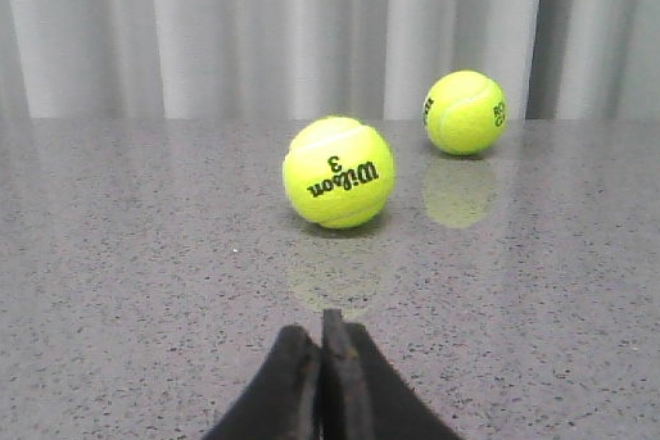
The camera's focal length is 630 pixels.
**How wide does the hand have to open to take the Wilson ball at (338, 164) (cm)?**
Approximately 6.6 cm

